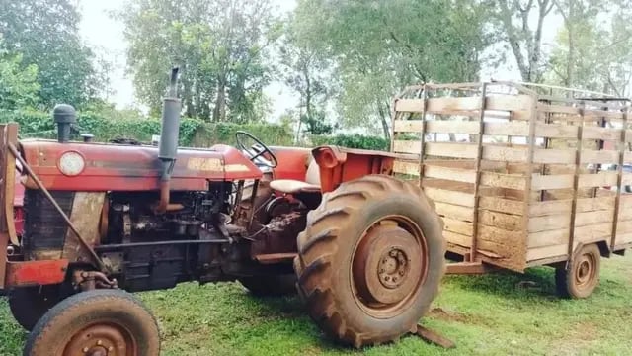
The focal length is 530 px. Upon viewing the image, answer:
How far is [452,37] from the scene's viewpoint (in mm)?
18047

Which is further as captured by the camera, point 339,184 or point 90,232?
point 339,184

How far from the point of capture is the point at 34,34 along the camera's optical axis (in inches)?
711

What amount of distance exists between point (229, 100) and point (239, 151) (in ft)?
64.0

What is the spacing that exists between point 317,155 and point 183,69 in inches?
728

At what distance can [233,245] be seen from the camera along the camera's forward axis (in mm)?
3621

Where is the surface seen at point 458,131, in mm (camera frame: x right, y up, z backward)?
(1327, 436, -4957)

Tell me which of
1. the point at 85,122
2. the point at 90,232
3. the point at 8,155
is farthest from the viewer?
the point at 85,122

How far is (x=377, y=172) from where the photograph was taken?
12.8 ft

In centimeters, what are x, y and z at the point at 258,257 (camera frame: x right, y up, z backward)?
(-40, -55, -367)

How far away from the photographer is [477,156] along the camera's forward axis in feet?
15.8

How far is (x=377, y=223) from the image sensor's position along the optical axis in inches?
140

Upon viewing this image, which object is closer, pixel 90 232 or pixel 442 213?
pixel 90 232

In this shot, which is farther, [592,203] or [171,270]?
[592,203]

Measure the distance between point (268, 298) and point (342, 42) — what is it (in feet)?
48.9

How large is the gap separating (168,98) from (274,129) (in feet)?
45.6

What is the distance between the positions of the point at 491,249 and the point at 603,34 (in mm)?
20526

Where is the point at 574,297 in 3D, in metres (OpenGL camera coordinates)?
(2.38, -1.10, -4.92)

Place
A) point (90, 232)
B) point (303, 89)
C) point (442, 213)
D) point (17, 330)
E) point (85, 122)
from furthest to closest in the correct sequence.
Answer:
point (303, 89)
point (85, 122)
point (442, 213)
point (17, 330)
point (90, 232)

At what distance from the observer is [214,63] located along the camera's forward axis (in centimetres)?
2092

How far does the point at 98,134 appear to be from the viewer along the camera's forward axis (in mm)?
12625

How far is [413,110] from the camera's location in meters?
5.49

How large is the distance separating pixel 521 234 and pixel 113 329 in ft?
10.8
